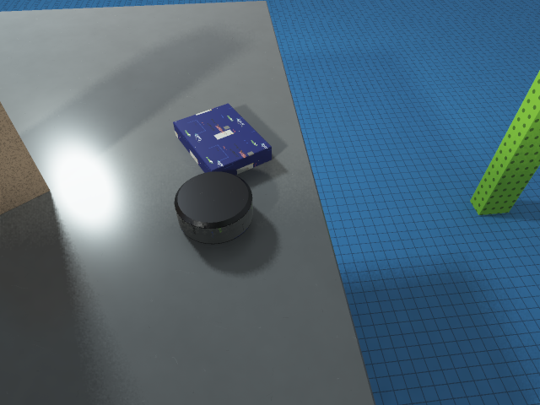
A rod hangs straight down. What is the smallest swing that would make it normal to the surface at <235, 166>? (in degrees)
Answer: 89
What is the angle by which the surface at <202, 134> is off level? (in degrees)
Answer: 0
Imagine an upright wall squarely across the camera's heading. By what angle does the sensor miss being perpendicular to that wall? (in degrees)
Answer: 43
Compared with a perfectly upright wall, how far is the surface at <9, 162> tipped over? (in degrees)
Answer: 0
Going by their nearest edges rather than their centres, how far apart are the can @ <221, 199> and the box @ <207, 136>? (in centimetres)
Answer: 1.0
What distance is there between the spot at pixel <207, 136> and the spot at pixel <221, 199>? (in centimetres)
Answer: 12.8
